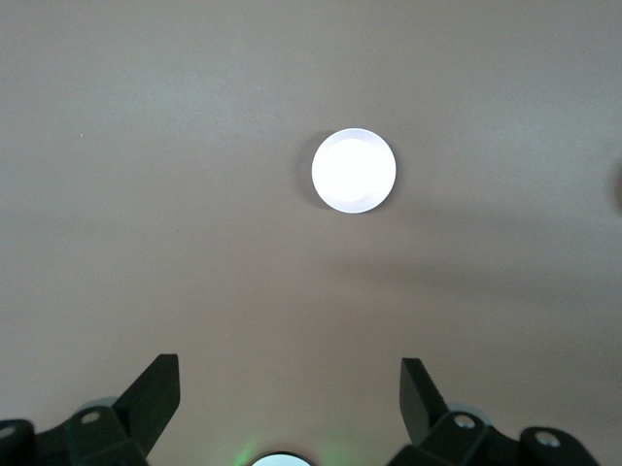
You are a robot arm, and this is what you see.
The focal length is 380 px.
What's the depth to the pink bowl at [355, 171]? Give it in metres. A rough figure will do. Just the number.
0.57
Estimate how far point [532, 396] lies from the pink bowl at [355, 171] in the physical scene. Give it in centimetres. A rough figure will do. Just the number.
49
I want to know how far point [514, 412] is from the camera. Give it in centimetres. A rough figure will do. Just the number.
65
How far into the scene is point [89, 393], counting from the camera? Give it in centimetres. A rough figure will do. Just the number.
69
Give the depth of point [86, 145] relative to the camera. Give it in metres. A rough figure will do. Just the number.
0.59
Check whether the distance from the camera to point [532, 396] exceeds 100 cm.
no
